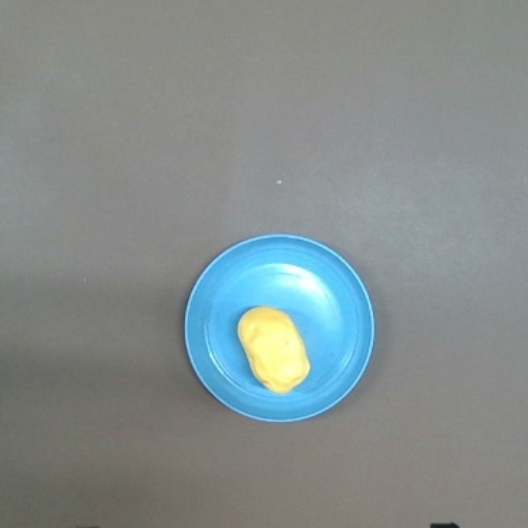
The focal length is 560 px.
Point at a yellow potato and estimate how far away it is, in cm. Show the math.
Pixel: (269, 336)
Edges: (258, 308), (291, 390)
Span in the image = sqrt((291 - 258)^2 + (390 - 308)^2) = 88 px
Physical span ≈ 9.0 cm
Distance from the camera = focal length * physical span / span in the image = 560 * 9.0 / 88 = 57.3 cm
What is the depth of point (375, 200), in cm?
58.4
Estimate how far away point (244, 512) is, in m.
0.629
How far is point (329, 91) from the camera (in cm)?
56.9
